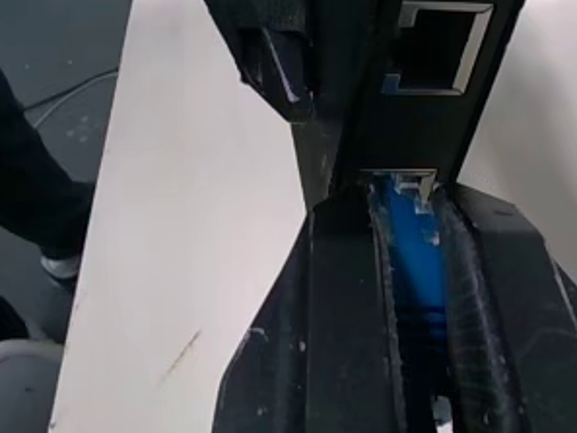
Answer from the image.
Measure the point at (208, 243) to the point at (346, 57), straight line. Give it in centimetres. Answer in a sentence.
distance from the point at (208, 243) to the point at (346, 57) is roughly 17.6 centimetres
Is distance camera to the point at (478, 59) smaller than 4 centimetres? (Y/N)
N
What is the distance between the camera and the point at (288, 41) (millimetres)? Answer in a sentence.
The point at (288, 41) has a depth from the camera of 102 millimetres.
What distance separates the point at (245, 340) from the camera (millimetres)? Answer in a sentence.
Relative to the camera, the point at (245, 340) sits at a depth of 73 millimetres.
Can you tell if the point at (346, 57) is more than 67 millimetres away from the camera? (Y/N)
Y
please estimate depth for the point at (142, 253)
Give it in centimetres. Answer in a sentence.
The point at (142, 253) appears at a camera distance of 26.9 centimetres.
